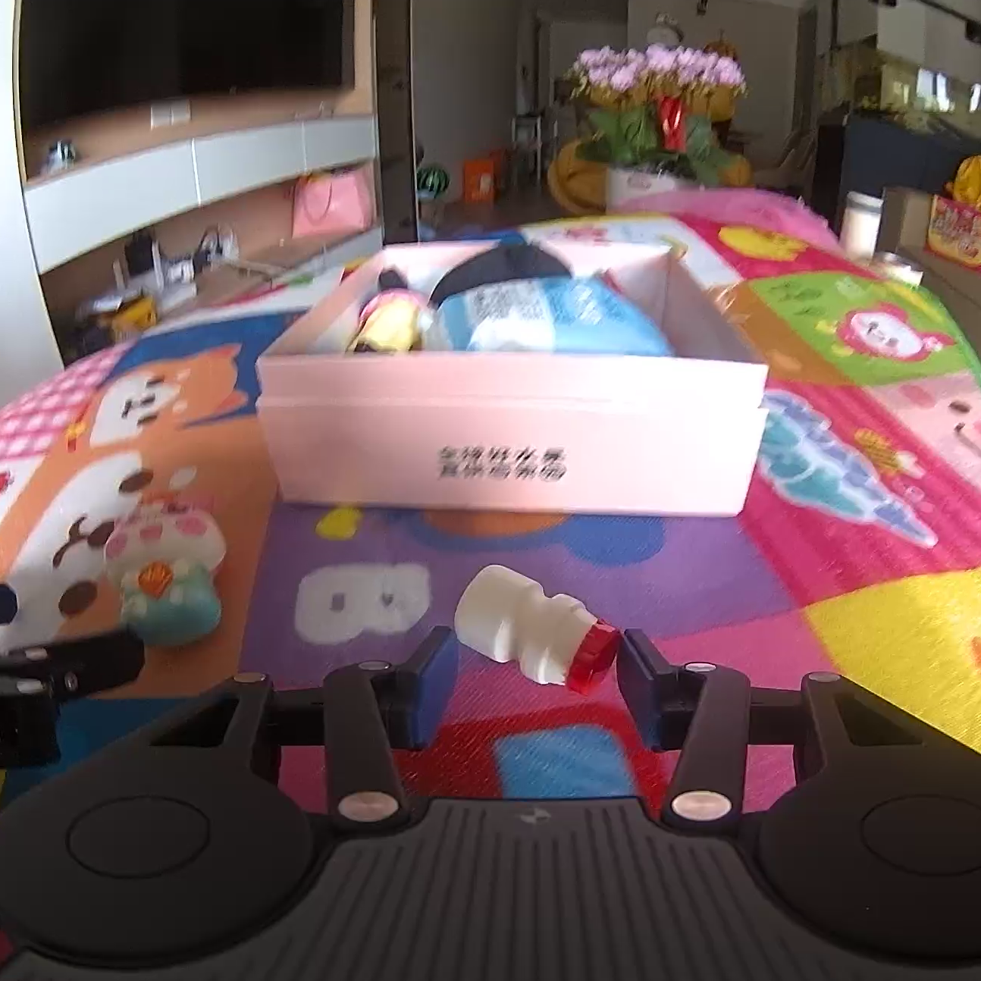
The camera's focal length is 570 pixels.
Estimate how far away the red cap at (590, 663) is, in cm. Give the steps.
Physical size ~ 1.7 cm
Opposite edges: (575, 691), (611, 626)
Size in the image = sqrt((611 - 575)**2 + (691 - 626)**2) = 74 px
Depth = focal length * physical size / size in the image = 570 * 1.7 / 74 = 13.1 cm
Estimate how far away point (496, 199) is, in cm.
388.0
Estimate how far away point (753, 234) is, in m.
0.60
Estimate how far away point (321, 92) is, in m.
1.71
